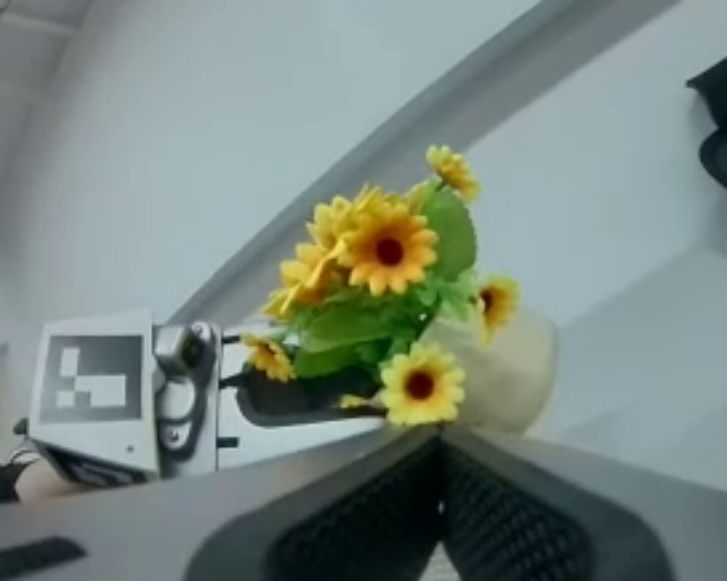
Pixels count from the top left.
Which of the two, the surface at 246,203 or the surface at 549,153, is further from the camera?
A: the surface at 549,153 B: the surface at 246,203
B

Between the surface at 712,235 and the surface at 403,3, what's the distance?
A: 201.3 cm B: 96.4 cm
B

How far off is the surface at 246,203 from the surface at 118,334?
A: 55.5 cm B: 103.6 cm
B

